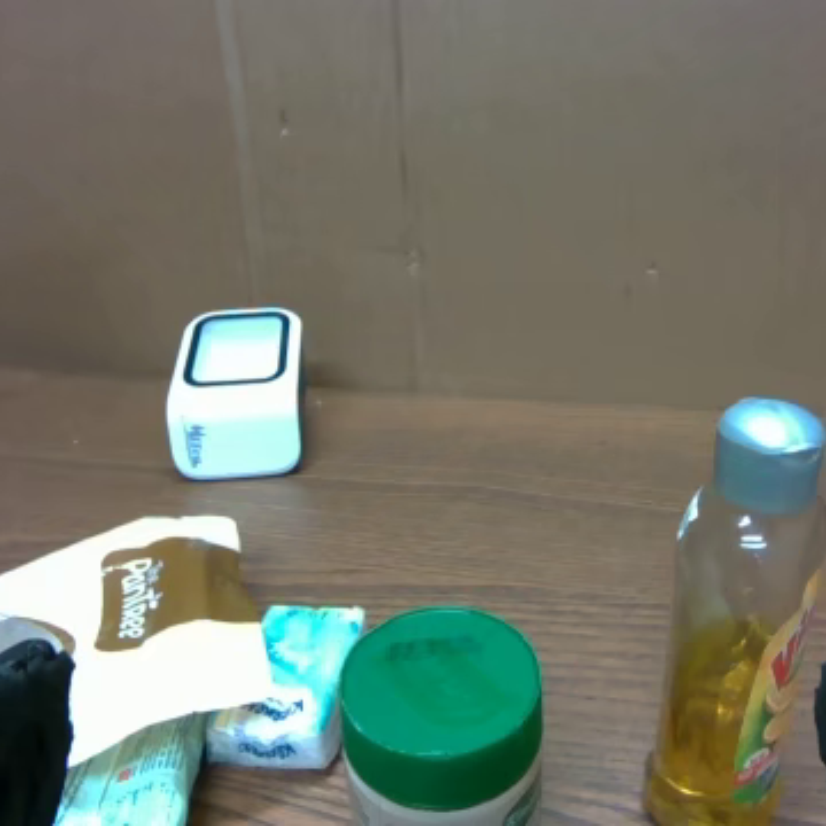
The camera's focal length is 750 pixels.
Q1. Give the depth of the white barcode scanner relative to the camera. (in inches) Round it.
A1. 20

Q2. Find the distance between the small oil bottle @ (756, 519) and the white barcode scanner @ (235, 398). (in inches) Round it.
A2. 15

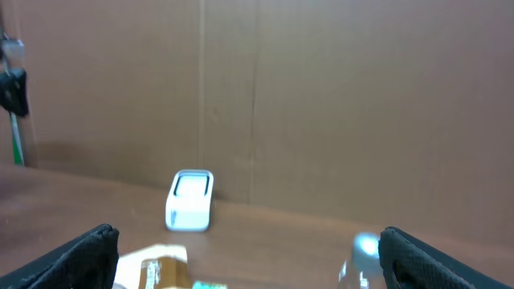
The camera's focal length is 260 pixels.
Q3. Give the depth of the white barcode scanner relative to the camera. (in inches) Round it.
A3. 22

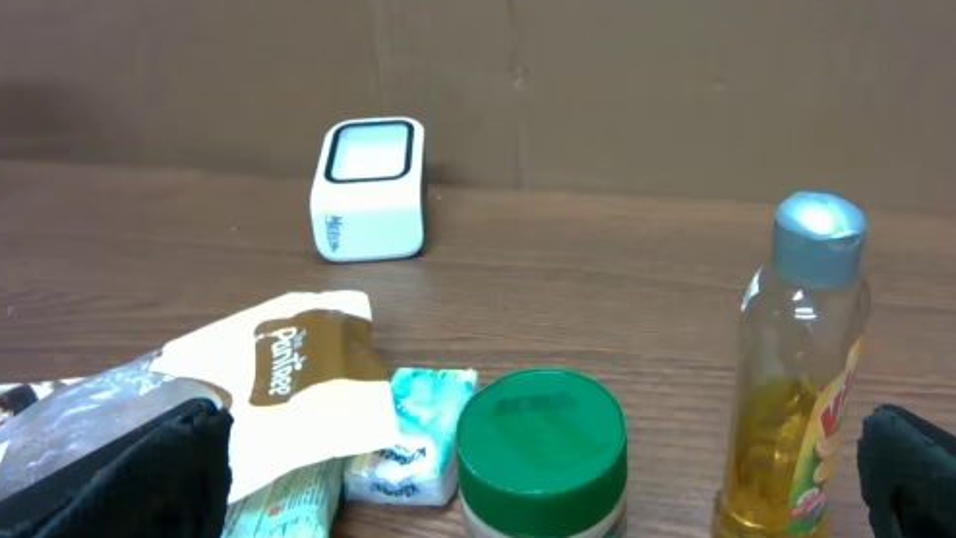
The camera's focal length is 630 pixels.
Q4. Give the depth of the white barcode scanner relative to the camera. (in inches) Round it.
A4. 20

